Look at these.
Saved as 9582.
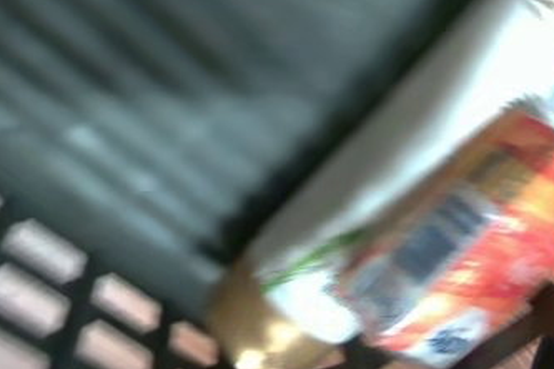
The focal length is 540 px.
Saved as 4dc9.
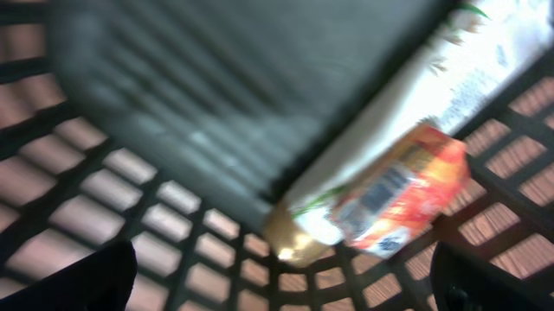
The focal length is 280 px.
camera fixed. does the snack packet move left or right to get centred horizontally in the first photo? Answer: left
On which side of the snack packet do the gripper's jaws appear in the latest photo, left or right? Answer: left
